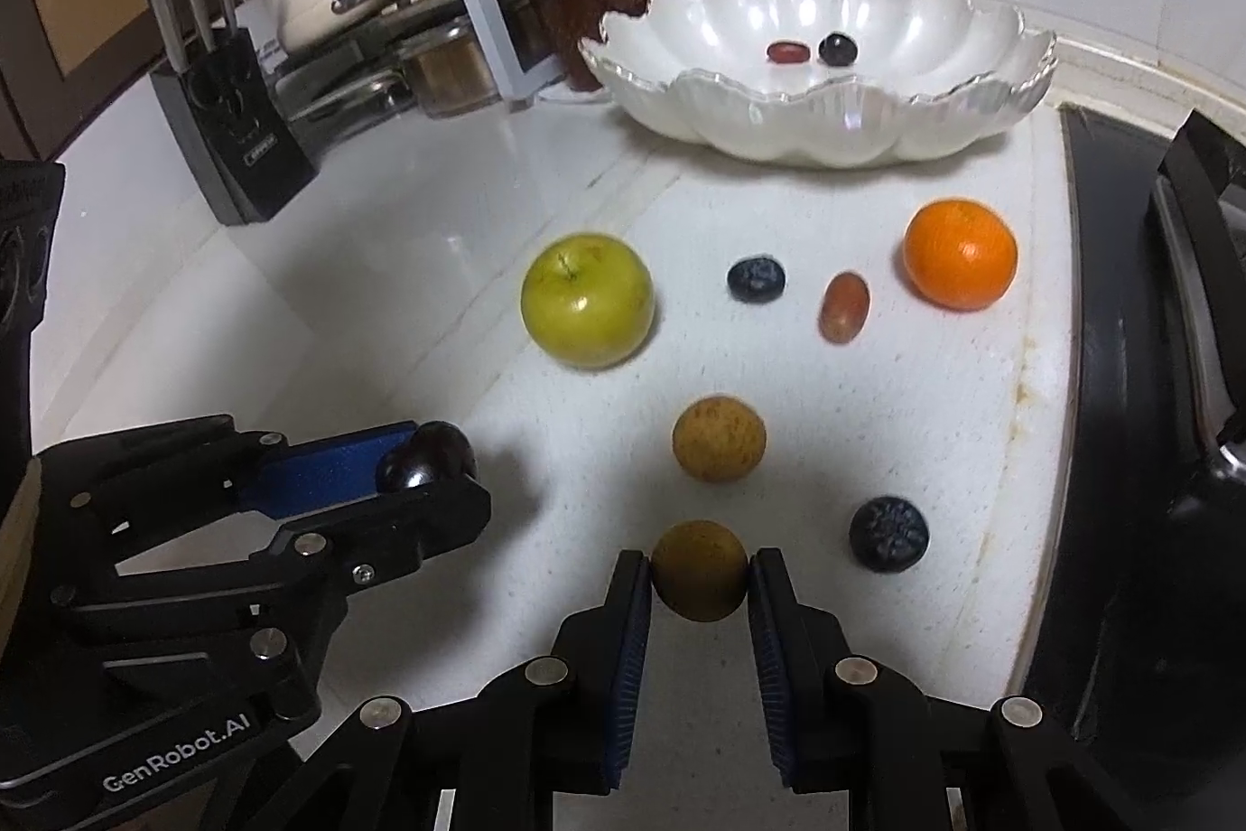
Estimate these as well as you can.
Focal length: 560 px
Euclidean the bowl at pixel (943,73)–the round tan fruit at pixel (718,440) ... 13 inches.
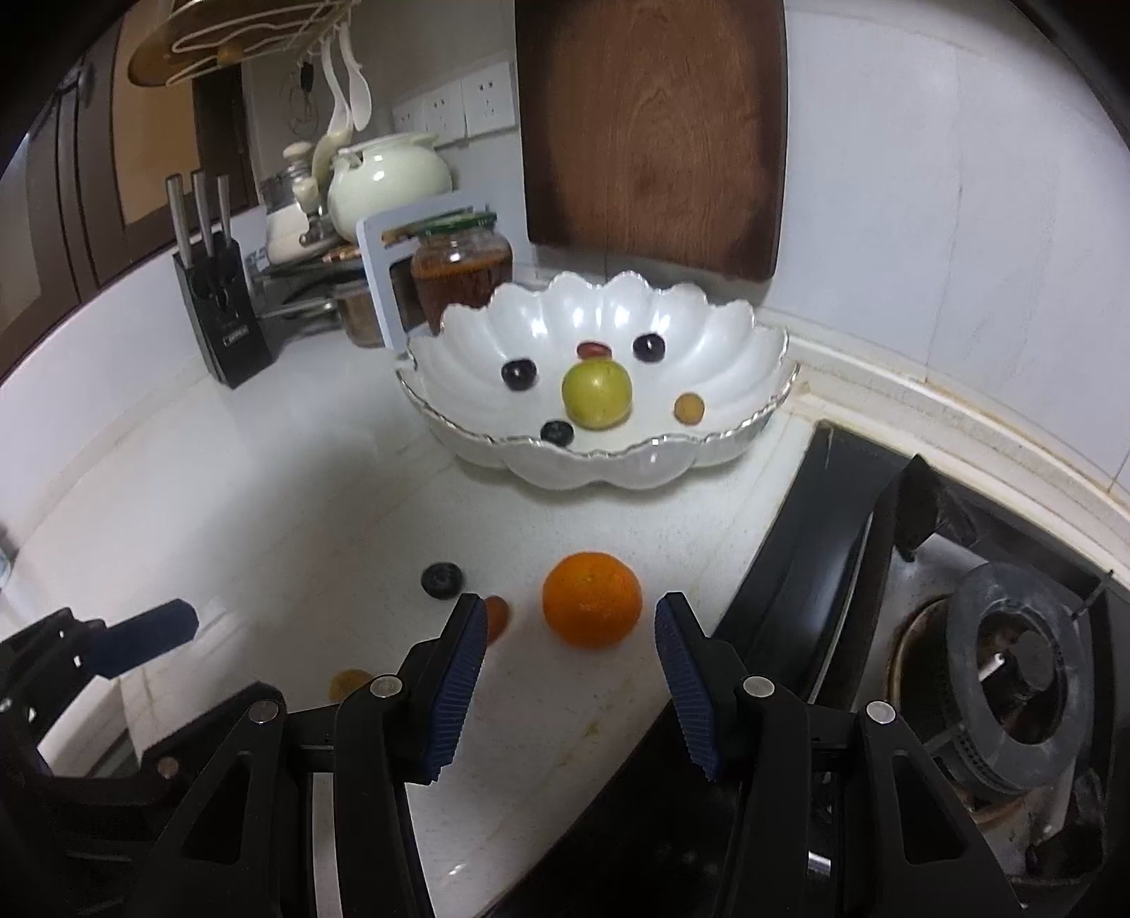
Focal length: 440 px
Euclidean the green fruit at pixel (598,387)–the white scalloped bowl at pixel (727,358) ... 5 inches.
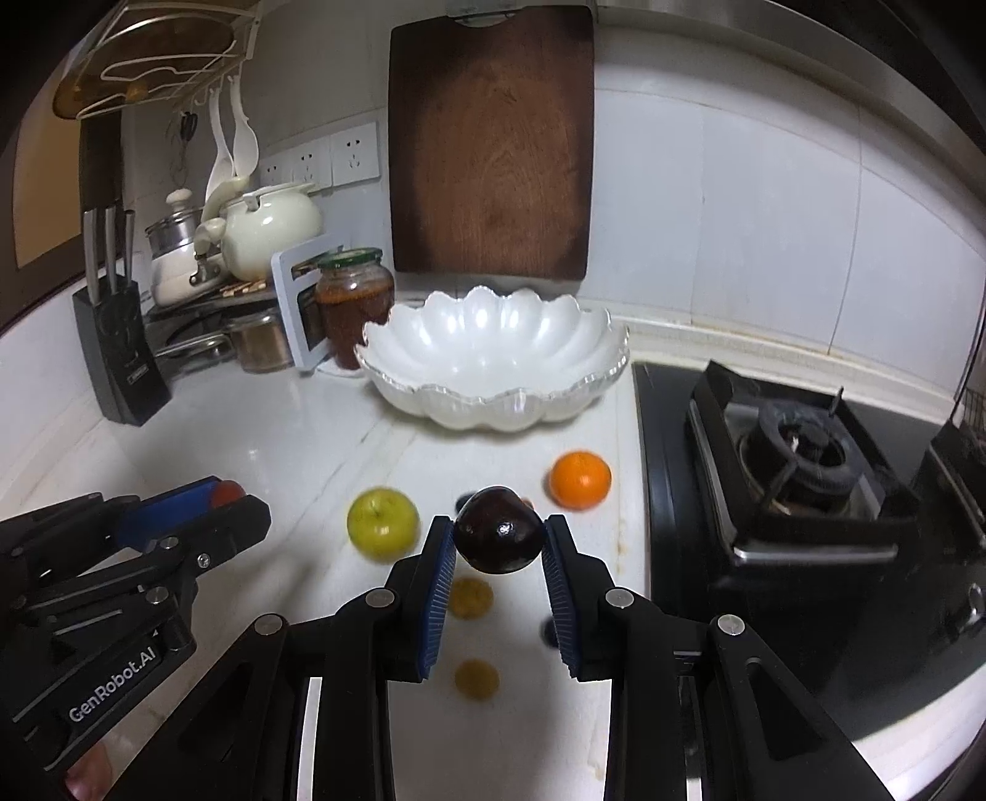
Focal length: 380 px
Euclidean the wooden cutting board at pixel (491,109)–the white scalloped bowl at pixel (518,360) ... 13 inches.
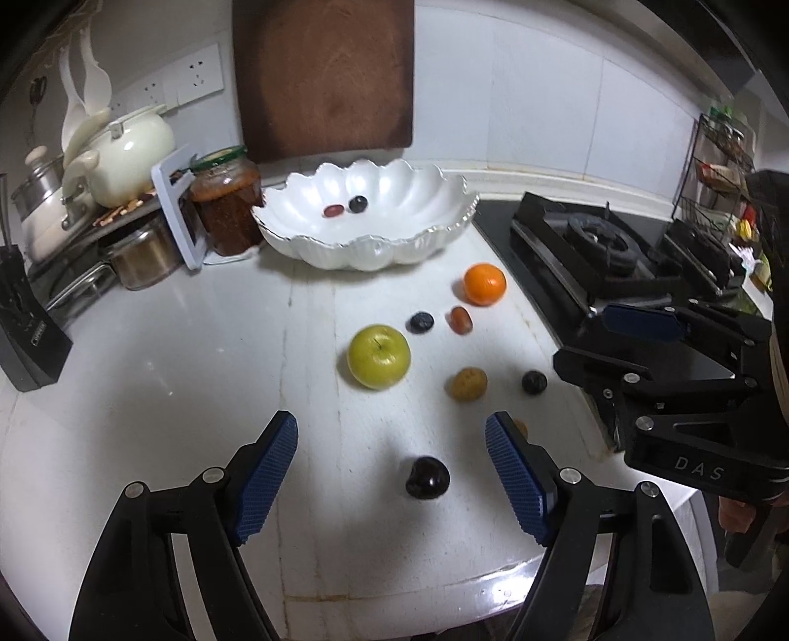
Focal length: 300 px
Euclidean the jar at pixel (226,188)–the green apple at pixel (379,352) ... 12 inches.
